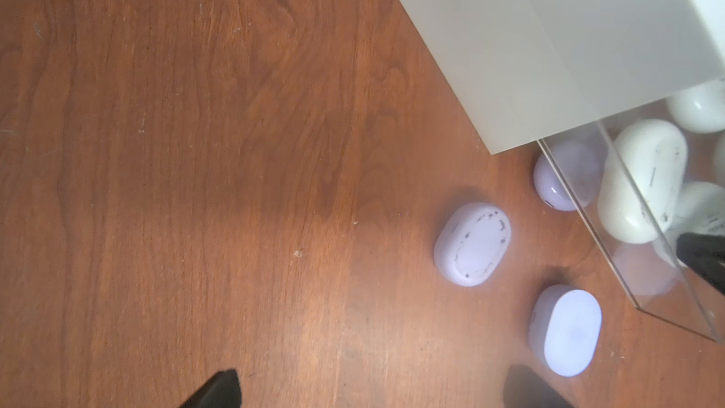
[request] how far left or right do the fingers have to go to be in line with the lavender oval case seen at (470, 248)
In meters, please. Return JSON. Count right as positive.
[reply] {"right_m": 0.064}
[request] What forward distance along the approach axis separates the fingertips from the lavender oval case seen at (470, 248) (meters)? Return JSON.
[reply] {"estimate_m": 0.107}
